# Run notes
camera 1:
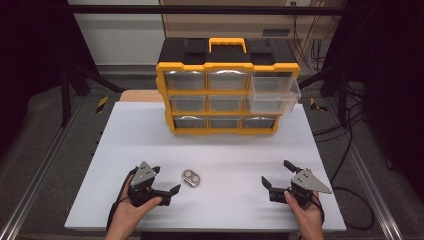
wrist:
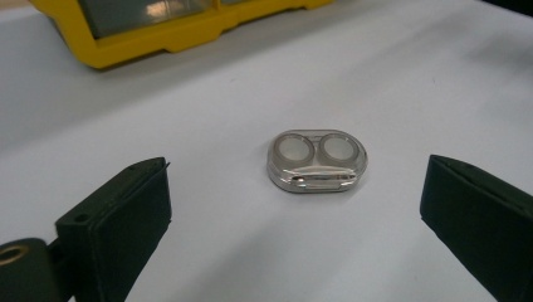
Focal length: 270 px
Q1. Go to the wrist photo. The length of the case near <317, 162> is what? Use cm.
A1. I'd say 6.5 centimeters.

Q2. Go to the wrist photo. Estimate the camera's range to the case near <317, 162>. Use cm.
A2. The camera is 17.0 centimeters from the case near <317, 162>.

